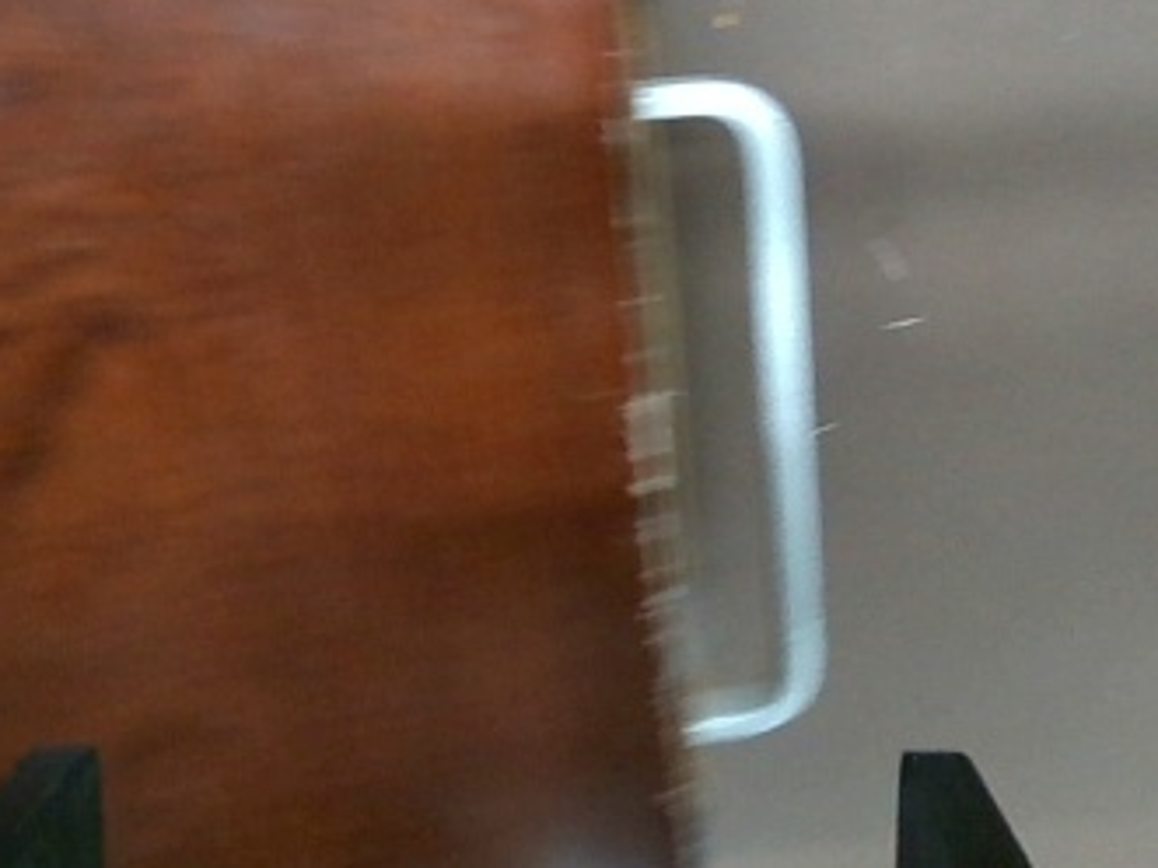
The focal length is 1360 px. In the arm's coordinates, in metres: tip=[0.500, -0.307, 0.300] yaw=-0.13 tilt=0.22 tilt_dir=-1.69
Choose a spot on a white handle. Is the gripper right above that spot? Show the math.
White handle: at (767, 141)
Going straight down, the gripper lands at: (531, 437)
Offset right in the picture ≈ 0.072 m
Offset up in the picture ≈ 0.010 m
Picture right, in the arm's axes = (cos(yaw), sin(yaw)) = (cos(-0.13), sin(-0.13)) = (0.992, -0.130)
Picture up, in the arm's axes = (-sin(yaw), cos(yaw)) = (0.130, 0.992)
Move = offset right * picture right + offset up * picture up = 0.072 * (0.992, -0.130) + 0.010 * (0.130, 0.992) = (0.073, 0.001) m
Goal = tip + move = (0.500, -0.307) + (0.073, 0.001) = (0.573, -0.306) m
Length of the move = sqrt(0.073^2 + 0.001^2) = 0.073 m
Lined up (within 0.02 m)? 0.073 >= 0.02, so no
